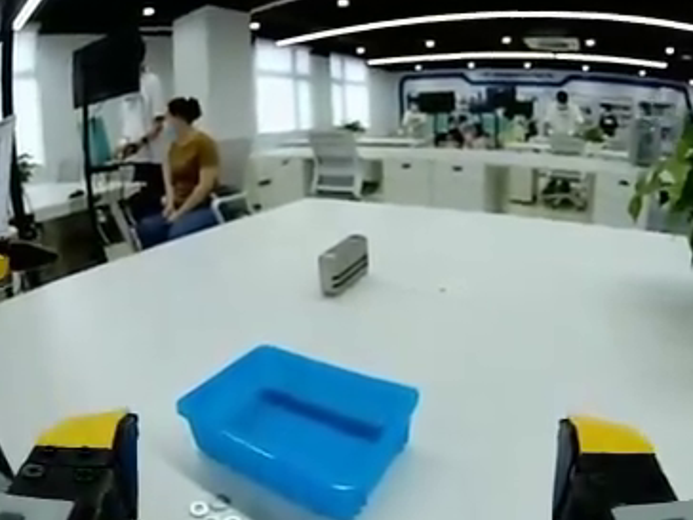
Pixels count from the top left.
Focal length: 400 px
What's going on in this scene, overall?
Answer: Two black and yellow grippers reach in over a large white table that holds an open blue bin, a small grey slotted object and a few little ring-shaped pieces. Behind the table is a bright office with white desks, chairs and screens. A person sits at the left and others are further back.
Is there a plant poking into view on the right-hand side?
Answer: Yes, green leaves are visible at the right edge.
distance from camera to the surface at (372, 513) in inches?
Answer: 9.9 in.
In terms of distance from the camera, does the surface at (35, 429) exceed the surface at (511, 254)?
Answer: No.
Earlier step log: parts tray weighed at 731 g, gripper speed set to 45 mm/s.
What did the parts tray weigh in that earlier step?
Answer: 731 g
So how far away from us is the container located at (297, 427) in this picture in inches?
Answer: 13.4 in.
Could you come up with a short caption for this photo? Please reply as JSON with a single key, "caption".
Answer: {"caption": "A blue plastic bin and a small grey object on a white table in a busy office"}
